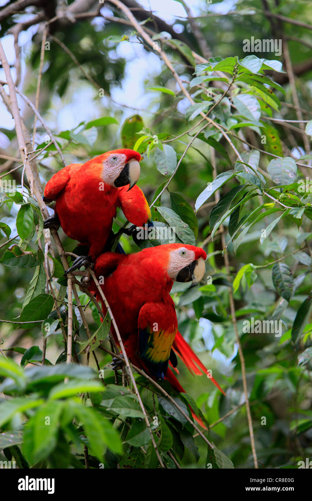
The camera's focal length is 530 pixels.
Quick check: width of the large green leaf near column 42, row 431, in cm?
approx. 5.1cm
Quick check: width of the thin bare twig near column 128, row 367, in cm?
approx. 0.8cm
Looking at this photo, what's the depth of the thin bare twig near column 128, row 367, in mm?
approx. 1089mm
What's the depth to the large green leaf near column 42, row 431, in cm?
approx. 79.3cm
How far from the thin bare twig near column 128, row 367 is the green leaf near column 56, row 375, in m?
approx. 0.285m
